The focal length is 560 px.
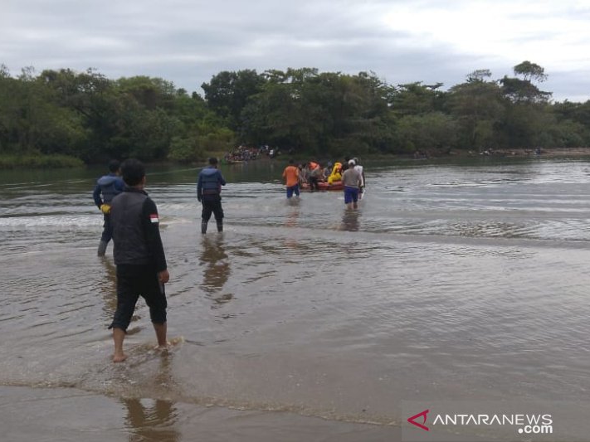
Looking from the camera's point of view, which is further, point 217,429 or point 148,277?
point 148,277

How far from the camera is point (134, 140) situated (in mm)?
64086

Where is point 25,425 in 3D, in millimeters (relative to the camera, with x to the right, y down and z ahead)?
(-1847, 1403, 3835)

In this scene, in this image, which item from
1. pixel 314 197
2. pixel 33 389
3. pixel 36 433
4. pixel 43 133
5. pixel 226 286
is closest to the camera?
pixel 36 433

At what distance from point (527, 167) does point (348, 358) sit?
4170 centimetres

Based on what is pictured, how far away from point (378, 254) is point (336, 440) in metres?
6.40

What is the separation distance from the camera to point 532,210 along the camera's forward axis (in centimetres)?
1578

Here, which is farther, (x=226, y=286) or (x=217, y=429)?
(x=226, y=286)

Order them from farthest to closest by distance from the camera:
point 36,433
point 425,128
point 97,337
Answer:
point 425,128
point 97,337
point 36,433

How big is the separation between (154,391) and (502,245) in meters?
7.87

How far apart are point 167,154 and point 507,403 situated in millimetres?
63613

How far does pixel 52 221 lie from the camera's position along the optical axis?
15.4 metres

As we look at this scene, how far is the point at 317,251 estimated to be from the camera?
33.4 ft

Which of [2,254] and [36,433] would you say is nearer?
[36,433]

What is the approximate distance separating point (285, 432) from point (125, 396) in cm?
136

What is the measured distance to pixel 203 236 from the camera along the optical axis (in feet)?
39.8

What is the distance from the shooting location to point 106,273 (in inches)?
337

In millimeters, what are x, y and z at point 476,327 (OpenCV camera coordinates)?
(1830, 1078, 5589)

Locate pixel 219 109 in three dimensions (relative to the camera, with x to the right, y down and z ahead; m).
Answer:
(-10.71, -15.77, 79.12)

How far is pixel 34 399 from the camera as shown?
13.9 ft

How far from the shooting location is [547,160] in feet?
182

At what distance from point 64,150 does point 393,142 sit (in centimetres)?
4044

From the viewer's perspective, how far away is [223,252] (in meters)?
10.2
